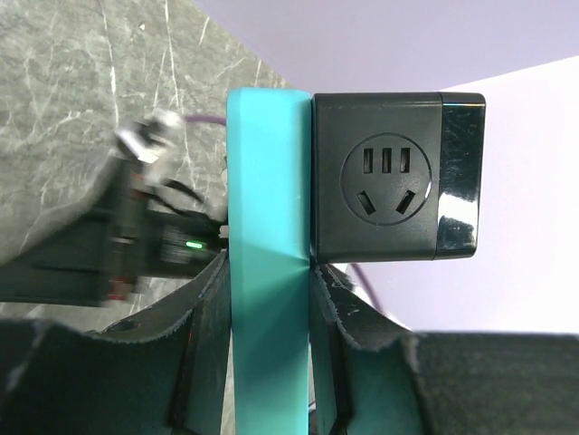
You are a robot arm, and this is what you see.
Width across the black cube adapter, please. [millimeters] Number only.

58

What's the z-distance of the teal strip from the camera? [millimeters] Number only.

120

